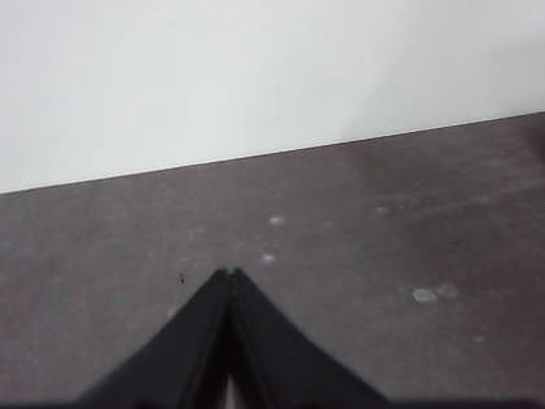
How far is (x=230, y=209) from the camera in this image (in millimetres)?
623

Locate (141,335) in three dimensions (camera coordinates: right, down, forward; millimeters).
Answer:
(-97, 97, 442)

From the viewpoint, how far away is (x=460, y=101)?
2.517 feet

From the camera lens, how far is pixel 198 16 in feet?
2.23

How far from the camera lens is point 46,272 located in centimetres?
54.4

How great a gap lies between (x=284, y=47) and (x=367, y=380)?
0.45m

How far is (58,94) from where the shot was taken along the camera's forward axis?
697 mm

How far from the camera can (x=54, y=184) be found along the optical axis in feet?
2.45

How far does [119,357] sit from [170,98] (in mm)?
380

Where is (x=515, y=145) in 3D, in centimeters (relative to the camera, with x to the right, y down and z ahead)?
(27.2, -6.7, 68.9)

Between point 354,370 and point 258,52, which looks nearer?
point 354,370

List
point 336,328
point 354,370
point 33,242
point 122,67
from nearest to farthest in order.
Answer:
point 354,370, point 336,328, point 33,242, point 122,67

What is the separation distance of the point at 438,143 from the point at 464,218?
0.644 ft

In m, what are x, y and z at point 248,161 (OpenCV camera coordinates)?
(-0.030, -0.054, 0.745)

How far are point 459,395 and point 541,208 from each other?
25.4cm

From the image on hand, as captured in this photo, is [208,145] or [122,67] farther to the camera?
[208,145]

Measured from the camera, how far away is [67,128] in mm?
718

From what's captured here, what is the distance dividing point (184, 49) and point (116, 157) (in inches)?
6.48

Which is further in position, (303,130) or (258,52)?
(303,130)

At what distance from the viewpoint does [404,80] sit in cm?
74.5

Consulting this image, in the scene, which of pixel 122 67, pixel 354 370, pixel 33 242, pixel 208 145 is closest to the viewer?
pixel 354 370

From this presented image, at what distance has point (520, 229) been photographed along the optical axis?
0.52 meters

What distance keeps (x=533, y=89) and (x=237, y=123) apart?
1.236ft
